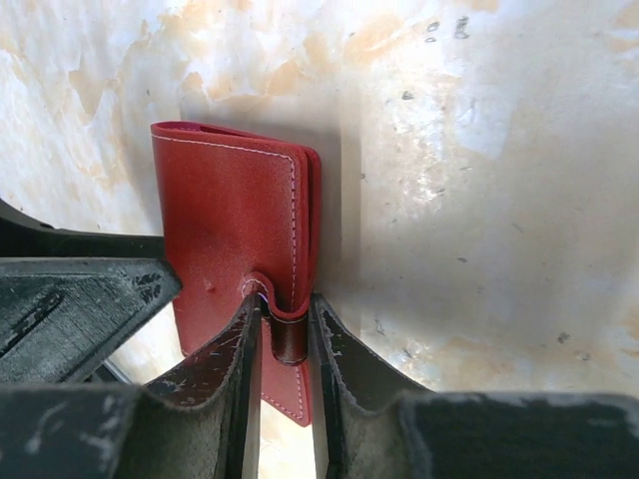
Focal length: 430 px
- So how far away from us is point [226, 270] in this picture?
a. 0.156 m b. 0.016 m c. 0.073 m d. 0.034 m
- a.
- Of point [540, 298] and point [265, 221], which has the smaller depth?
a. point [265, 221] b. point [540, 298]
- b.
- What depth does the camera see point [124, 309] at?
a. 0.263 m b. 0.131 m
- b.
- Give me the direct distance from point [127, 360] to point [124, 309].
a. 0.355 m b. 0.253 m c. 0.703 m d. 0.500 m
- b.
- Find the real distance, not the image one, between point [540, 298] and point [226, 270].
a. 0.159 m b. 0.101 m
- b.
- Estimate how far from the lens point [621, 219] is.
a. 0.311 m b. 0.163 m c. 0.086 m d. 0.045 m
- c.
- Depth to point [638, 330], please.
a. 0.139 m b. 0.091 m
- b.
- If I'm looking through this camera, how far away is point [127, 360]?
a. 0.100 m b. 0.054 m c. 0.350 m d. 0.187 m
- c.
